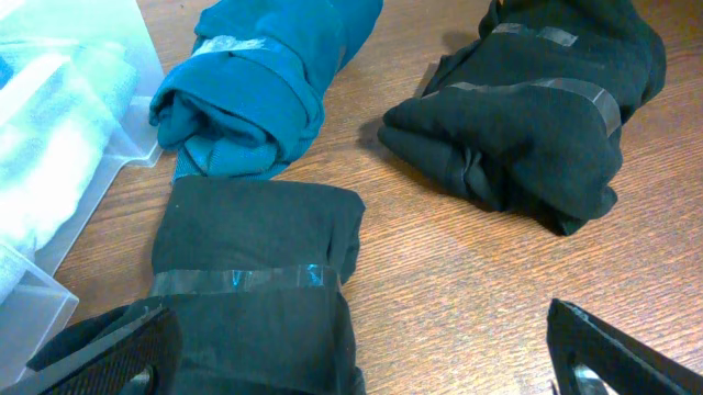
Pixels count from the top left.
- the taped black clothing roll @ (x=509, y=132) lateral side vs the fingertips: Right
- the plastic container @ (x=37, y=307) L/R of the jaws: Left
- Cam-frame gripper up/down to face the taped black clothing roll @ (x=509, y=132): Up
